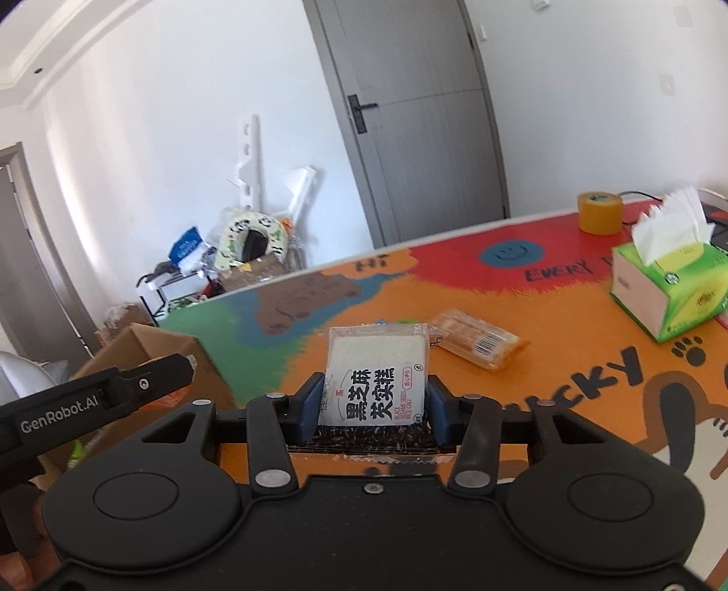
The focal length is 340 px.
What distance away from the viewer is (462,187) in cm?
185.7

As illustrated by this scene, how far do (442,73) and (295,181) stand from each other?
100.7cm

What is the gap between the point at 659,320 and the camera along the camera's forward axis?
221 millimetres

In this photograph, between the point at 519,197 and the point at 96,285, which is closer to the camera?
the point at 519,197

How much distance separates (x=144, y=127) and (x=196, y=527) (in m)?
2.336

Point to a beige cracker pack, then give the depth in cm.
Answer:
(478, 343), 27.9 cm

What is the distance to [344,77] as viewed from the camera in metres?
1.535

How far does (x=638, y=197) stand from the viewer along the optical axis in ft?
1.644

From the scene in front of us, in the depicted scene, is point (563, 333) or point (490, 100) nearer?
point (563, 333)

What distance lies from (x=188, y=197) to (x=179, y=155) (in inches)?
10.69

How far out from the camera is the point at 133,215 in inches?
72.32

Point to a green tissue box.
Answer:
(669, 291)

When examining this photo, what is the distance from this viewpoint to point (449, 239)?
54.1 centimetres

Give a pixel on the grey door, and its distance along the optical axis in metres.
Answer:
[422, 127], 1.687 metres

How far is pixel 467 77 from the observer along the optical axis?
1.538m

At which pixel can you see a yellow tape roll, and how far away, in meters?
(598,211), 0.418 meters

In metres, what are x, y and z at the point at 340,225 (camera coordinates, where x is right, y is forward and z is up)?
(-0.193, 1.944, 0.431)

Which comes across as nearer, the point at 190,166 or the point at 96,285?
the point at 190,166

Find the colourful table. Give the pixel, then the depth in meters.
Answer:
(568, 318), 0.303 meters

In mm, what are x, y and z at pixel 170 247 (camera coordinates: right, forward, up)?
(-1355, 1971, 347)

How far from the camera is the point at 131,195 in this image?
1.765 metres

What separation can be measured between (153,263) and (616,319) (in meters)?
2.505
